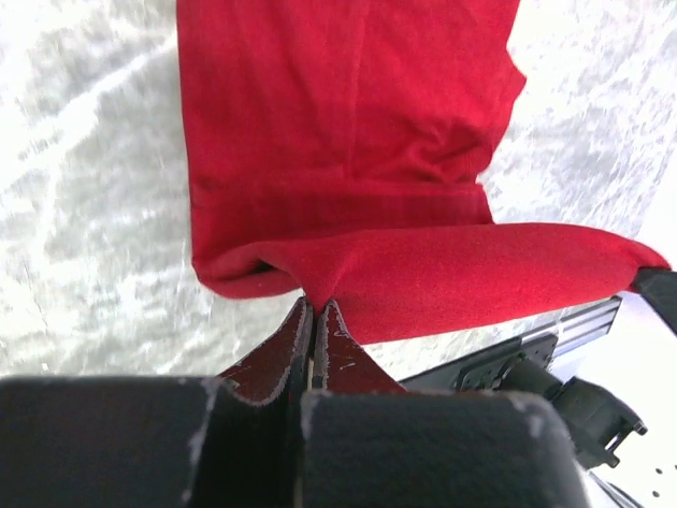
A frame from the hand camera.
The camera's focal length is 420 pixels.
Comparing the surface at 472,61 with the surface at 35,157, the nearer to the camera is the surface at 35,157.
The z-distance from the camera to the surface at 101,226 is 229 millimetres.
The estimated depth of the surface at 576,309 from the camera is 622 millimetres.
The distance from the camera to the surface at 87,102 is 204 millimetres.
